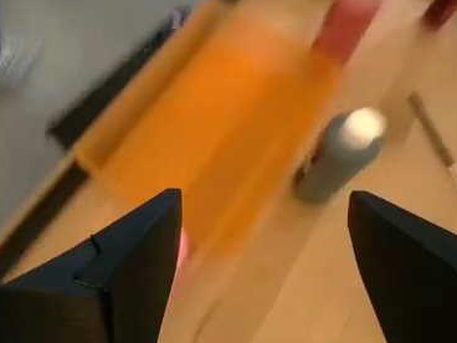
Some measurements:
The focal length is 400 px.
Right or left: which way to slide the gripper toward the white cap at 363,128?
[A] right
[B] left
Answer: A
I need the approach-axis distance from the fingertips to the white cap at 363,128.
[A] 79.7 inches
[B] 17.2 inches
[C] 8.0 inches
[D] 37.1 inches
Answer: C
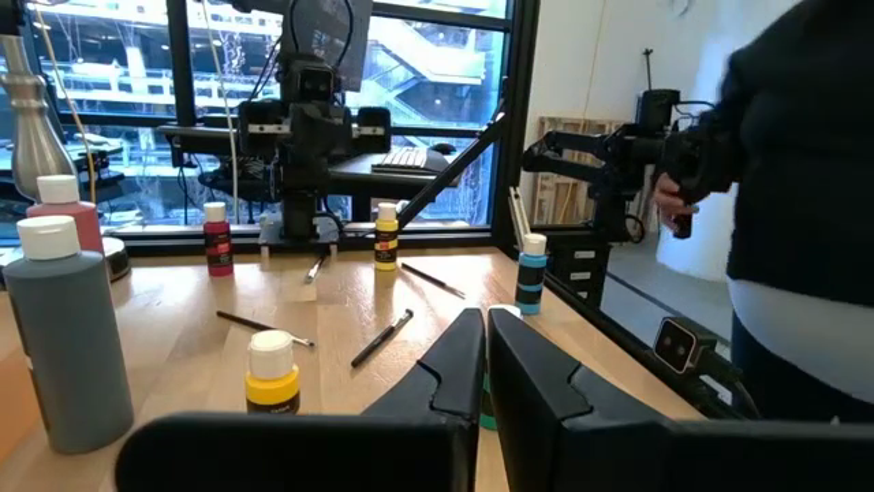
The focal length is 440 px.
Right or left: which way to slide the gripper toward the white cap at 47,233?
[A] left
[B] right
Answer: A
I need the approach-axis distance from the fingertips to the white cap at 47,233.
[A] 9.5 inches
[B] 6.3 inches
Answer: B
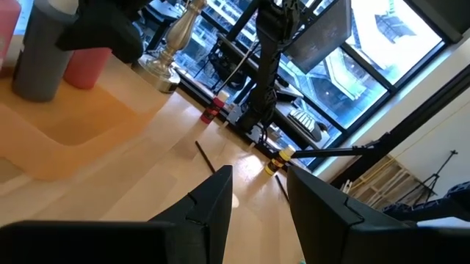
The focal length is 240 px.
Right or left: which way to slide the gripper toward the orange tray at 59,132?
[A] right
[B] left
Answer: B
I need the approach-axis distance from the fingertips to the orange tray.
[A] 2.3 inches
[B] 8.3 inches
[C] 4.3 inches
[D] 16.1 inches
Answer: B
